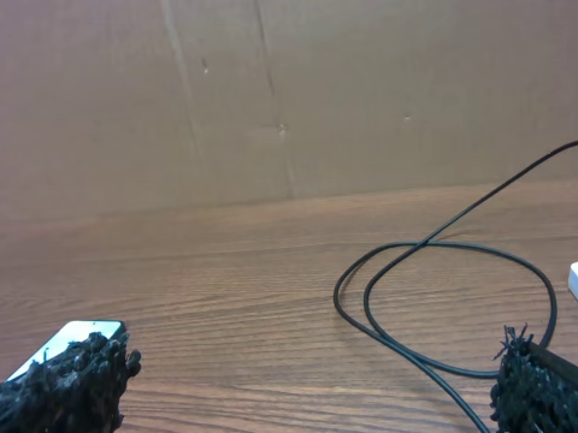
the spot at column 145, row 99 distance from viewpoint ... 25.4 inches
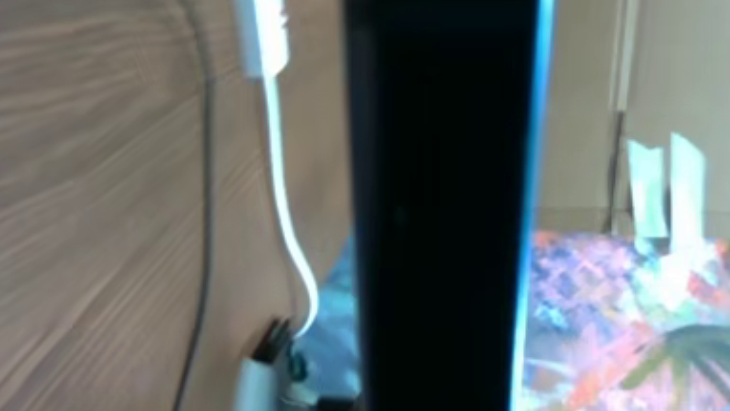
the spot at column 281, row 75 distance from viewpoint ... 28.4 inches
